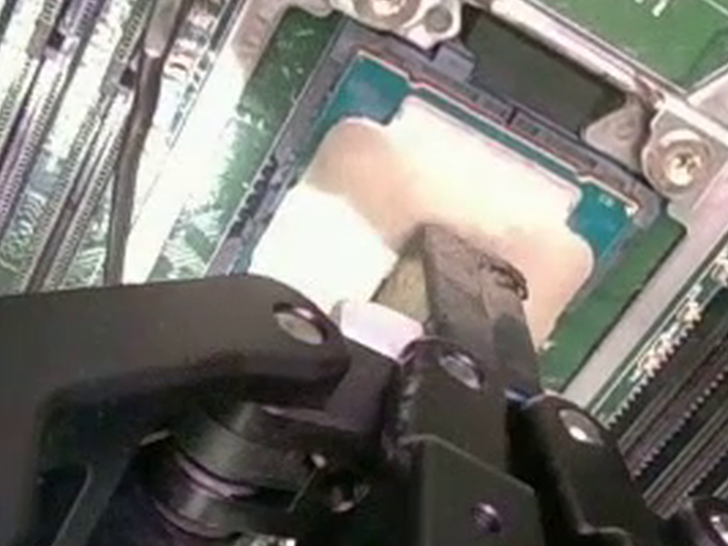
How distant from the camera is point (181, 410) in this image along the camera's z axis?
100 millimetres

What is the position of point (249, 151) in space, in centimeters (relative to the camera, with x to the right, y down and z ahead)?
(-1.6, -1.7, 15.3)

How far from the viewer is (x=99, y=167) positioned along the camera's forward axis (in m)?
0.155

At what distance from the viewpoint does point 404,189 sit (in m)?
0.150

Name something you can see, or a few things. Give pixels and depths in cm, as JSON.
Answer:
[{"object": "cpu", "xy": [377, 214], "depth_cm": 15.1}, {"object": "open socket", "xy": [688, 151], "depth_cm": 14.7}]

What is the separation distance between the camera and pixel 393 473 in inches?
3.82

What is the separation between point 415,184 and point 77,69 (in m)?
0.048

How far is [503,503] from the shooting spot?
9.3cm

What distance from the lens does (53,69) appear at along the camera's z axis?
5.82 inches

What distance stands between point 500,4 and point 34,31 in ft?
0.200

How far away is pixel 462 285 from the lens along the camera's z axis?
0.143 metres

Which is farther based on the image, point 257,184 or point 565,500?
point 257,184

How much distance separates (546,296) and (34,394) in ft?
0.299

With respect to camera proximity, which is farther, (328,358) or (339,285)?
(339,285)

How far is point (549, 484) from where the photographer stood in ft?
0.371

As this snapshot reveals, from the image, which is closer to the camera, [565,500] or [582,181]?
[565,500]

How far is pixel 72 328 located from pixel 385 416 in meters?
0.036

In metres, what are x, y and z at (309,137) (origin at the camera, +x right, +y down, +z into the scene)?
(-0.007, -0.018, 0.150)
